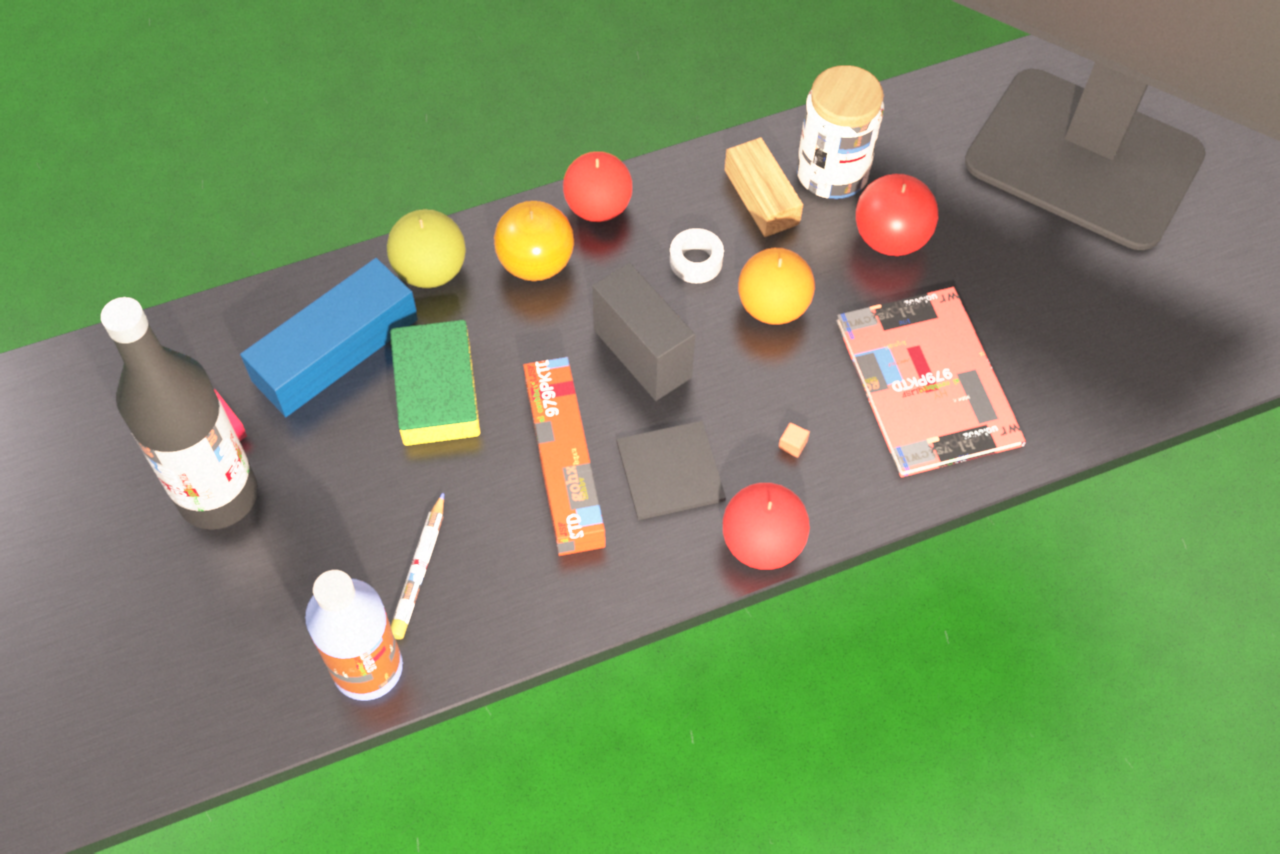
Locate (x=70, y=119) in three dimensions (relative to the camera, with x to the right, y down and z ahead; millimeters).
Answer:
(-958, -517, 2504)

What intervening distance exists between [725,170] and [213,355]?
0.559 metres

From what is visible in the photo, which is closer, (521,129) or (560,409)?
(560,409)

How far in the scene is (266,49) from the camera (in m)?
2.584

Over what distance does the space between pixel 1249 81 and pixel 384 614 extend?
931 mm

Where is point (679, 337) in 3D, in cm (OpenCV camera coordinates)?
(3.7, -8.3, 138.2)

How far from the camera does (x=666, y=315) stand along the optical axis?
139.3cm

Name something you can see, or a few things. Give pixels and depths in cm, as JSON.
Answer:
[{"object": "block", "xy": [763, 187], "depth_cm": 152.3}]

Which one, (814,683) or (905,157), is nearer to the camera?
(905,157)

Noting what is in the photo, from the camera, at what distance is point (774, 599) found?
2.094m

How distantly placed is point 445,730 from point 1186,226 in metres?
1.127

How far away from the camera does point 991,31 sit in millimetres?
2621

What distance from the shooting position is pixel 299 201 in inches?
95.48

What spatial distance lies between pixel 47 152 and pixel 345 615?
1621mm

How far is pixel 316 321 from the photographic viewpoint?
1420 millimetres

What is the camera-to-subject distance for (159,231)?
2.393 metres

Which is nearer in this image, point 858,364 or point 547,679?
point 547,679

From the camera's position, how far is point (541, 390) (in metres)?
1.402
